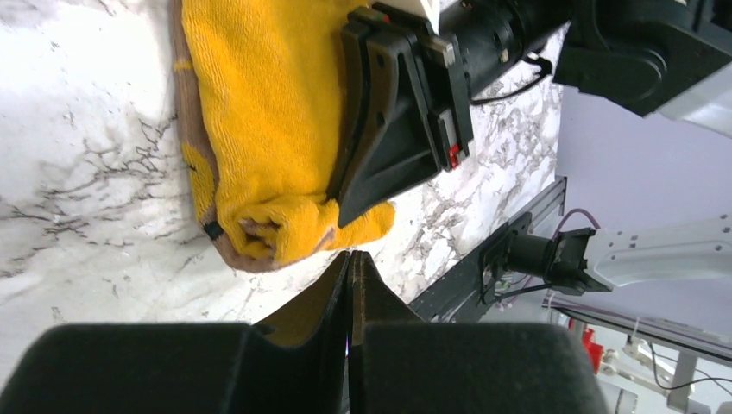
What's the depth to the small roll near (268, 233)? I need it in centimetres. 19.5
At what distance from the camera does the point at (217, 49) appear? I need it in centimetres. 17.9
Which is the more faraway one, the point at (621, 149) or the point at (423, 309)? point at (621, 149)
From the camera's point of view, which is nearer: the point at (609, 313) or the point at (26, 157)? point at (26, 157)
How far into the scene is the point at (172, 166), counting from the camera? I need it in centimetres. 19.1
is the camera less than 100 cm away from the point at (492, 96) yes
